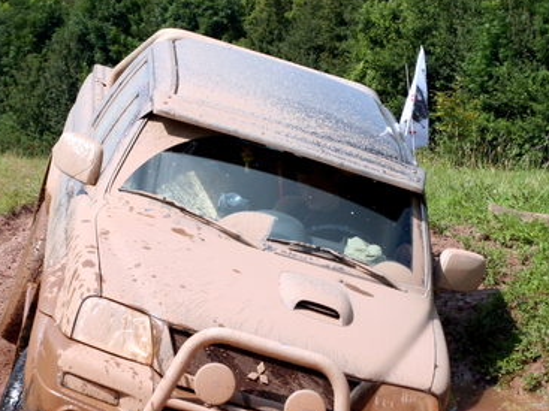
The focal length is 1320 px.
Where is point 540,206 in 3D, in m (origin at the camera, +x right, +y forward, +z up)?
(2.41, 11.83, -0.01)

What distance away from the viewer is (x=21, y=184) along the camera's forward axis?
16.4 metres

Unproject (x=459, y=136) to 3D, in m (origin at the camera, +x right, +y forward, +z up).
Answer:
(5.61, 39.57, 2.08)

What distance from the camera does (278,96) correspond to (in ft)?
24.9

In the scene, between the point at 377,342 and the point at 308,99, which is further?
the point at 308,99

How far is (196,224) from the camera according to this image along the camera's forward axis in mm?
6544

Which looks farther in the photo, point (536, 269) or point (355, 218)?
point (536, 269)

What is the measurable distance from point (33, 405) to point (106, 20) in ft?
211

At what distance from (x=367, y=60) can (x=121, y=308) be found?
52.6 metres

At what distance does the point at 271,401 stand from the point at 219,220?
114 centimetres

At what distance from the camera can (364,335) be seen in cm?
614

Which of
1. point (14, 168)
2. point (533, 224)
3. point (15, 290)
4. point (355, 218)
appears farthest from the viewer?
point (14, 168)

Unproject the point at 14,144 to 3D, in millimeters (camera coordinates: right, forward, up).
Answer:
(-10863, 55466, 2562)

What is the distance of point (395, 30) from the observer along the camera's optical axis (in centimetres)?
5799

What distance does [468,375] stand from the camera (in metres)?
7.99

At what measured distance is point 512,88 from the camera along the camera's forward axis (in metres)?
42.3

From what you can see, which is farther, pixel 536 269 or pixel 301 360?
pixel 536 269

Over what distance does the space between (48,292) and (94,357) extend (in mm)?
572

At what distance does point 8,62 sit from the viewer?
77.7 m

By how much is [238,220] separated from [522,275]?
3178mm

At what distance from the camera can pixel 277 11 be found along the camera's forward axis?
77609mm

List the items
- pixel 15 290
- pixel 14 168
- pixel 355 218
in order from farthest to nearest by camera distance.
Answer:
1. pixel 14 168
2. pixel 15 290
3. pixel 355 218

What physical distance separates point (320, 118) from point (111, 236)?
67.1 inches
